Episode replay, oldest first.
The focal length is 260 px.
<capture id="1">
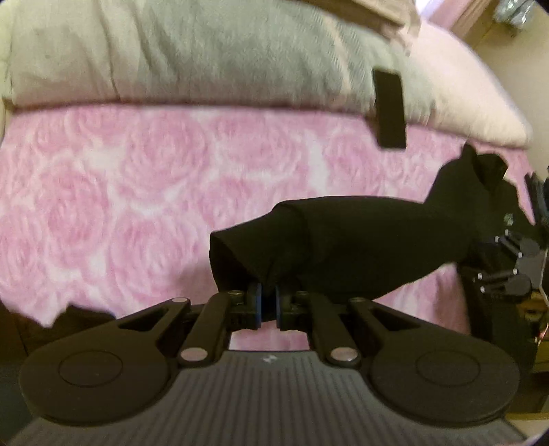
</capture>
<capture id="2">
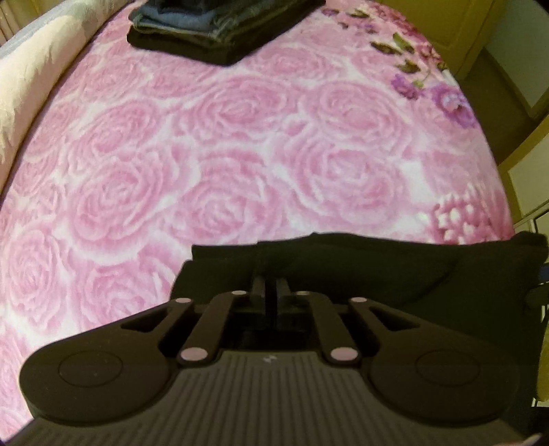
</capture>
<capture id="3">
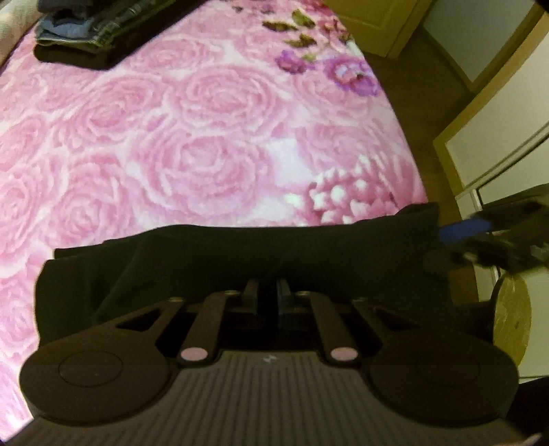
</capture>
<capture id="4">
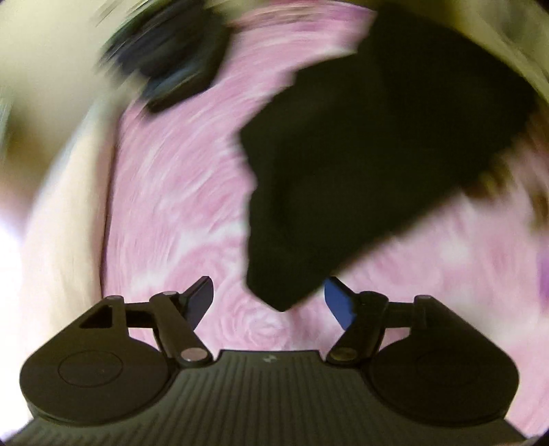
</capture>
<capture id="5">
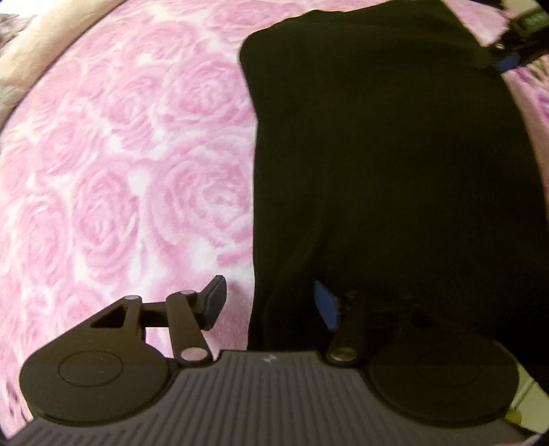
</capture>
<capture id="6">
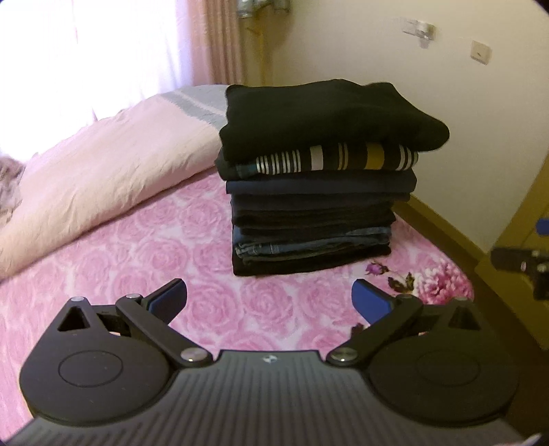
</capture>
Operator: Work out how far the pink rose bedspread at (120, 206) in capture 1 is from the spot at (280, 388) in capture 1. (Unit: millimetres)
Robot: approximately 312 mm
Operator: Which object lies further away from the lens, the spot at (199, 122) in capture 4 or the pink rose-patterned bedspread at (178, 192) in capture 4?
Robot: the spot at (199, 122) in capture 4
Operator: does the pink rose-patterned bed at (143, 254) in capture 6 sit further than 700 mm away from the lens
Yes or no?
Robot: no
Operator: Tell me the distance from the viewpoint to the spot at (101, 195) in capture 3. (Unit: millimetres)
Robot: approximately 198 mm
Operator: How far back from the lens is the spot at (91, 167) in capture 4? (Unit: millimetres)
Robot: approximately 547 mm
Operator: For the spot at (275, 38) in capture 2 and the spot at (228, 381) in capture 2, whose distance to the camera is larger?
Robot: the spot at (275, 38) in capture 2
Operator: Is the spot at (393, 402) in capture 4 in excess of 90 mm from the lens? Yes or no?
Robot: no
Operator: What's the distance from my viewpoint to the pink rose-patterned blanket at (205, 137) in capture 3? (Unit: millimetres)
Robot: approximately 233 mm
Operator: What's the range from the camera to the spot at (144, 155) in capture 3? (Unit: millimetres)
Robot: approximately 217 mm
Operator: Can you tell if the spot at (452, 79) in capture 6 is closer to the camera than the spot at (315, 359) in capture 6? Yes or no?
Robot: no
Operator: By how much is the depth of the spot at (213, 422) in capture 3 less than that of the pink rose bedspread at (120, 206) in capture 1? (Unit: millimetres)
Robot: 246 mm
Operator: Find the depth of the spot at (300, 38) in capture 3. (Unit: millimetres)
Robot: approximately 320 mm
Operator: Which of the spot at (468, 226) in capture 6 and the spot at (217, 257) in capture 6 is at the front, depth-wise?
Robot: the spot at (217, 257) in capture 6
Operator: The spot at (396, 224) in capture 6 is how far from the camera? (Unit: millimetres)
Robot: approximately 579 mm
